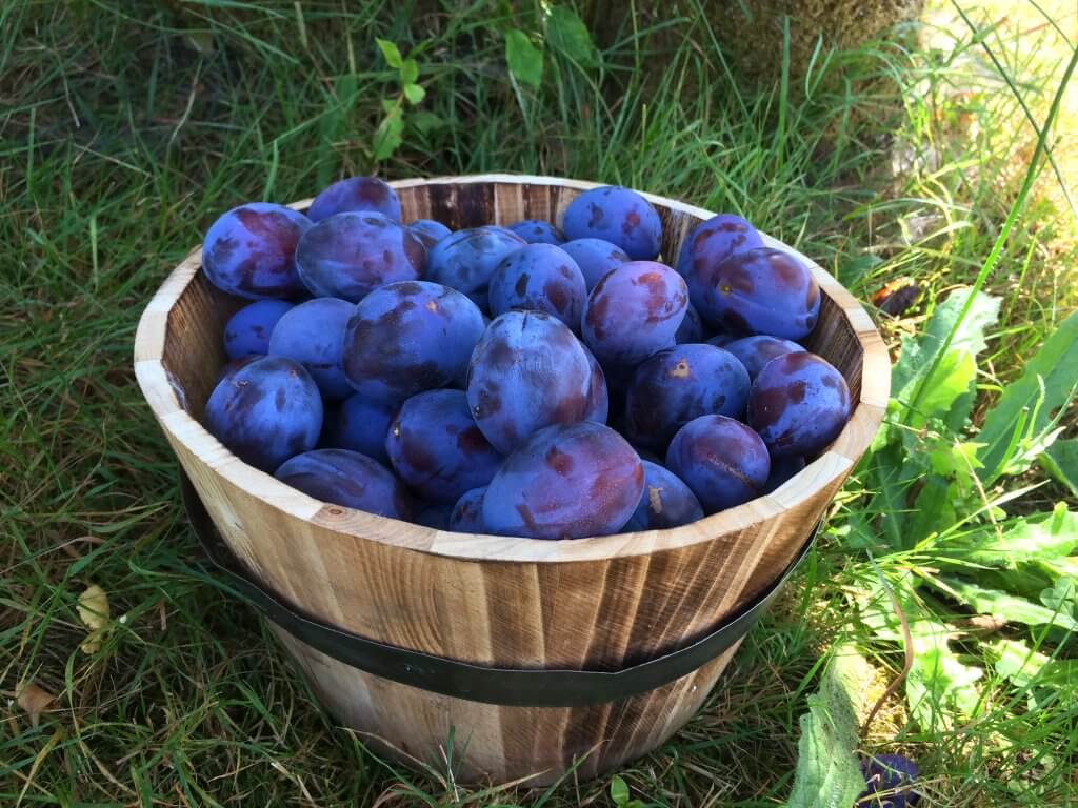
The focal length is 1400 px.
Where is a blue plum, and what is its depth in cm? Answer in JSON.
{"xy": [565, 485], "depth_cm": 44.8}
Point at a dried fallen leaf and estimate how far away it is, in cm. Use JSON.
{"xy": [94, 617], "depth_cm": 59.7}
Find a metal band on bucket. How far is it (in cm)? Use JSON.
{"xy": [478, 673], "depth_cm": 48.7}
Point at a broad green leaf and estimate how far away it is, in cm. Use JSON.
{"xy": [931, 658], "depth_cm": 60.2}
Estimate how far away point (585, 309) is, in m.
0.532
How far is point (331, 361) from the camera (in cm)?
54.1
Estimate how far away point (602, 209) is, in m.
0.620
